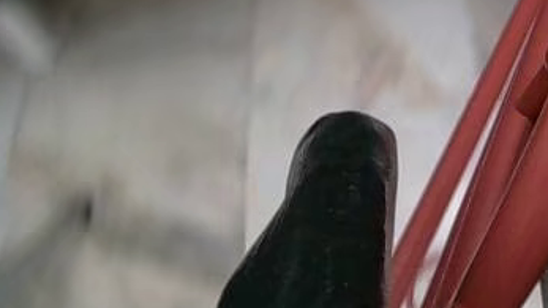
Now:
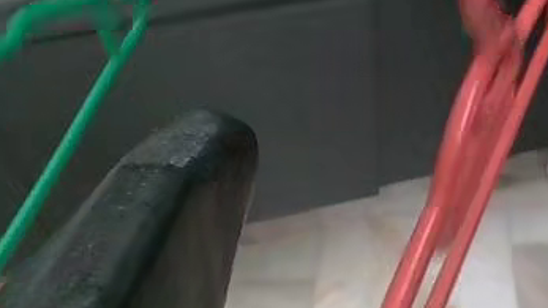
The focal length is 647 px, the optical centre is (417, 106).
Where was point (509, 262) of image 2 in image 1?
[464, 1]
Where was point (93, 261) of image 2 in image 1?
on the gripper
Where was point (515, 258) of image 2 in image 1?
out of view
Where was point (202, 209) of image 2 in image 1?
on the gripper
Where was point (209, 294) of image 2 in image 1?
on the gripper
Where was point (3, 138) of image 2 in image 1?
out of view
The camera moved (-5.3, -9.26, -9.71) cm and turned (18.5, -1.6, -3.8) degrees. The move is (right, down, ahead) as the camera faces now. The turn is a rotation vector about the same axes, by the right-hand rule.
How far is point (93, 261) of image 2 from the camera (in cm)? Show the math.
Match in image 1: it moves with the camera, so can't triangulate
Depth by eye: about 6.1 cm
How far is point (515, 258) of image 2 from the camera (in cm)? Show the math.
Match in image 1: out of view, so can't triangulate
Depth by eye: about 103.9 cm
